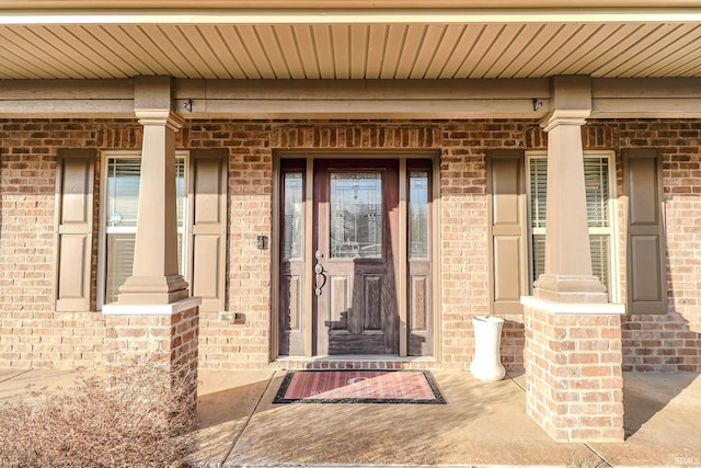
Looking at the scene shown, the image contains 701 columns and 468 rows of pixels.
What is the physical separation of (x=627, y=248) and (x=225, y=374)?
399 centimetres

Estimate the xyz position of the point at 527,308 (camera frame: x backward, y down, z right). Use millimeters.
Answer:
(-3182, 546, 1296)

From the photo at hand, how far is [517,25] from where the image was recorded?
8.00 feet

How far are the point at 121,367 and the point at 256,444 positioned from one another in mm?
1013

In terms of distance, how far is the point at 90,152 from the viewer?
13.8 feet

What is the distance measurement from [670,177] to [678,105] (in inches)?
54.2

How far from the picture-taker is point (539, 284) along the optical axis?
315 centimetres

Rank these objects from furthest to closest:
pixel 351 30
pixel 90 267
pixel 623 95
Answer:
pixel 90 267
pixel 623 95
pixel 351 30

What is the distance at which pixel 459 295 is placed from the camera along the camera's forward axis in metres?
4.17

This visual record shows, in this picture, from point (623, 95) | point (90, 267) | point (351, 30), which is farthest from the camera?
point (90, 267)

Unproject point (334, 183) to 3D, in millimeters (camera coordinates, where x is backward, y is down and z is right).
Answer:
(-4457, -517, -163)

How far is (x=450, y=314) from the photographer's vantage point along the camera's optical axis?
164 inches

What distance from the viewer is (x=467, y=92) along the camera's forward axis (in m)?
3.17

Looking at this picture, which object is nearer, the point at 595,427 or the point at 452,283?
the point at 595,427

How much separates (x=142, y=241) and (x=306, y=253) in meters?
1.71

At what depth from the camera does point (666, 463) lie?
2.45 metres

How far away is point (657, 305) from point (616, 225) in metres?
0.84

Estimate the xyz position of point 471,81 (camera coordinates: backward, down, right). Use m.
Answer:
(-3.17, -1.11, 0.88)

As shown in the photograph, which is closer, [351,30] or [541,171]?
[351,30]

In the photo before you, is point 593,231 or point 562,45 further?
point 593,231

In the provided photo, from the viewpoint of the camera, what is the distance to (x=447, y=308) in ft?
13.6

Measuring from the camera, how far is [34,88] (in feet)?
10.4

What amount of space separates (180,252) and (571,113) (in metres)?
3.58
